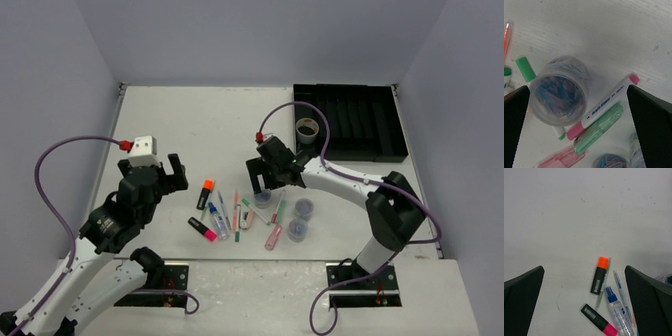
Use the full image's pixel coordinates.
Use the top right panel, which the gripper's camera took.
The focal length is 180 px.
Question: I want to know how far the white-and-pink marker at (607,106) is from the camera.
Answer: 21.2 centimetres

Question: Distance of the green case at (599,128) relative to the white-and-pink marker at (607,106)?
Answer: 2.9 centimetres

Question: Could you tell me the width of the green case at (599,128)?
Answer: 1.8 centimetres

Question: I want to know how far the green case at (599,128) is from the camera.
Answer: 21.2 centimetres

